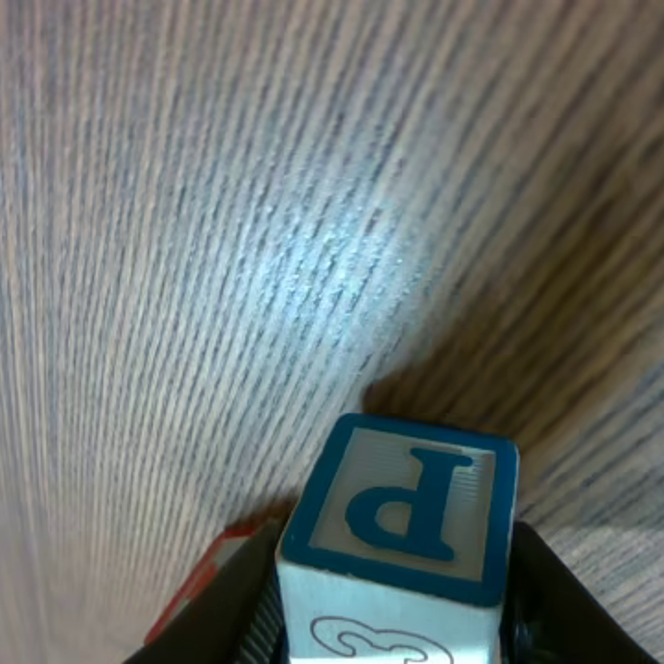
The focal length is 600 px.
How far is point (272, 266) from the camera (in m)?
0.092
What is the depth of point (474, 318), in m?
0.084
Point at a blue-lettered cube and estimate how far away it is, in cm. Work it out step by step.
Pixel: (391, 561)
Edge pixels: (285, 533), (507, 556)
Size in pixels = √((507 - 285)² + (556 - 533)²) = 223 px
Real size ≈ 3.0 cm
Distance from the camera = focal length · real size / size in pixels = 600 · 3.0 / 223 = 8.1 cm
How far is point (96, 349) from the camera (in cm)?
12.0
